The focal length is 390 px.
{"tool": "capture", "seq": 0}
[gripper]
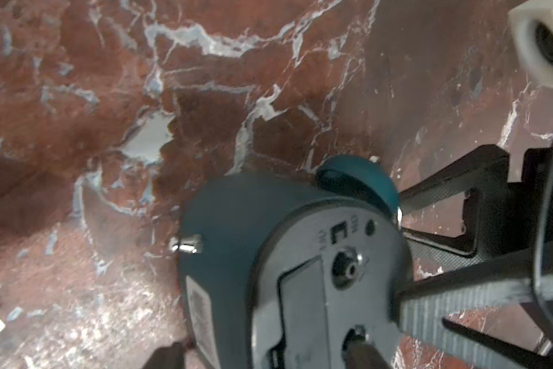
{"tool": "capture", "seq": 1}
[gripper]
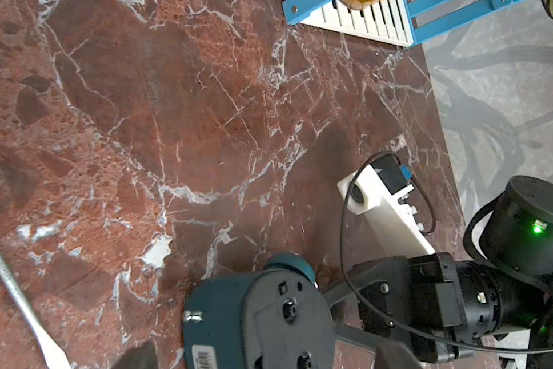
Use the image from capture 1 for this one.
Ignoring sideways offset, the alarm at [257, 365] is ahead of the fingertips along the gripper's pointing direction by 6.4 cm.
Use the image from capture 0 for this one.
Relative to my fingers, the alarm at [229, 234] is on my left.
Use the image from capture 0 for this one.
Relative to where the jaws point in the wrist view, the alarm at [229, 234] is 0.9 cm up.
